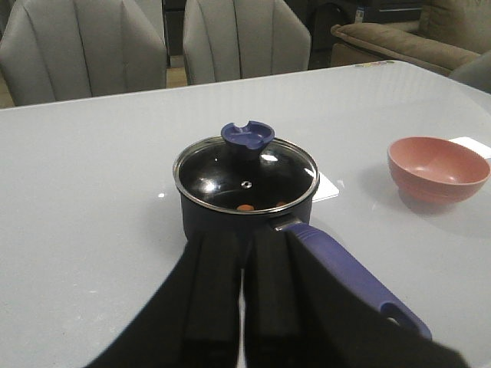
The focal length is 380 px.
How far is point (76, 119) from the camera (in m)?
0.756
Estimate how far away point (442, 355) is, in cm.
6.1
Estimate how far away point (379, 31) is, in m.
1.686
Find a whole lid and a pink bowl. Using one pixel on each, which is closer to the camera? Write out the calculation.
Whole lid: pixel (244, 172), depth: about 42.7 cm
Pink bowl: pixel (437, 170), depth: about 58.2 cm
Compare the depths: 42.7 < 58.2
Closer to the camera: whole lid
